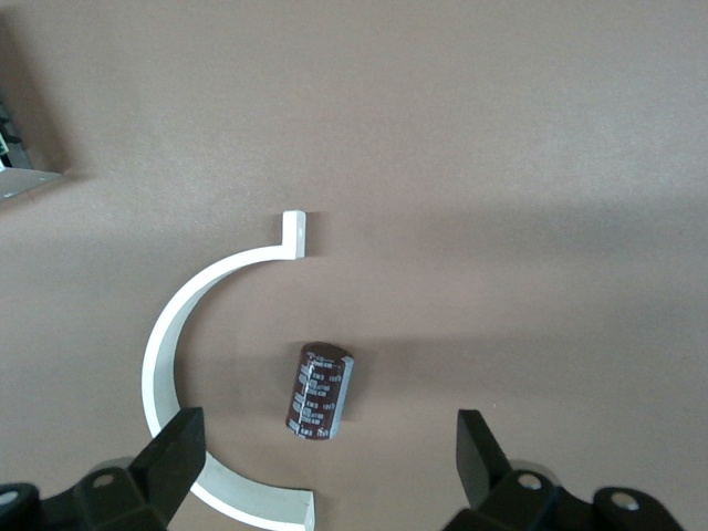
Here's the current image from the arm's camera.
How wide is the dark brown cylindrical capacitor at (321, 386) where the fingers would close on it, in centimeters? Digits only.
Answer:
2.7
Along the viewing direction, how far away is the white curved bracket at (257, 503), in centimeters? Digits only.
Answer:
25.3
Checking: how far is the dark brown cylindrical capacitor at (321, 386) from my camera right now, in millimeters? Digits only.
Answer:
227
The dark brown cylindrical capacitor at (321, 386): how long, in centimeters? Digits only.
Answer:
5.2
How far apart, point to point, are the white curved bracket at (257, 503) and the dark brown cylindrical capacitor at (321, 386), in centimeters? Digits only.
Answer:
9.1
